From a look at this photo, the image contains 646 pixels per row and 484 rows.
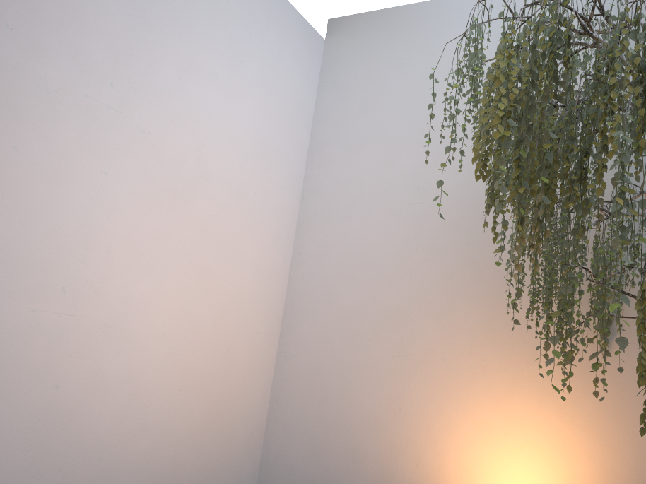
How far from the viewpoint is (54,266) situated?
8.58ft

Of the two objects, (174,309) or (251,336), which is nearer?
(174,309)

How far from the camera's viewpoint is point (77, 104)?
273cm

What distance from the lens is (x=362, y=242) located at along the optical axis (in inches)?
140

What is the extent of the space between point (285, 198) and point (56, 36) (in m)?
1.45

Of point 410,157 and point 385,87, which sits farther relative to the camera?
point 385,87

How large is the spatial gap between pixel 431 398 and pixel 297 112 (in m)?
1.97

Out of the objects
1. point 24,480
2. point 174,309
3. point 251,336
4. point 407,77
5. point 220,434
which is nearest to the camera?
point 24,480

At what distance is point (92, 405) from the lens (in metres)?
2.71

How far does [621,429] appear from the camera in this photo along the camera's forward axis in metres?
2.46

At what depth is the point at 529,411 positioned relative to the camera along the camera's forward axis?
107 inches

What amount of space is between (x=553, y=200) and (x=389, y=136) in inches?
85.2

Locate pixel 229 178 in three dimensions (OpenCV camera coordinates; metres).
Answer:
(-0.48, -0.33, 3.40)

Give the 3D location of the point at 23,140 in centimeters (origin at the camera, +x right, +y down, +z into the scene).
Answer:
(-105, -36, 255)

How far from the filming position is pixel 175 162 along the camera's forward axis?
312cm

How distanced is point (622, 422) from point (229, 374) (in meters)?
2.04

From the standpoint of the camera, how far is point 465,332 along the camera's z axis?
3036 mm

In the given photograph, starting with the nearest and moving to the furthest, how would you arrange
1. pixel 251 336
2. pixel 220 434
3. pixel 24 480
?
pixel 24 480 → pixel 220 434 → pixel 251 336

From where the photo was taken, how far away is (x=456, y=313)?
310cm

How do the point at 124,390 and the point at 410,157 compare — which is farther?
the point at 410,157

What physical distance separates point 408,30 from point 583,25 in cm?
225

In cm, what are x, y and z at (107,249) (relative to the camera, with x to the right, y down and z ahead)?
(-87, 4, 280)

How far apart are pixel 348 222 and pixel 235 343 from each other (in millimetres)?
929
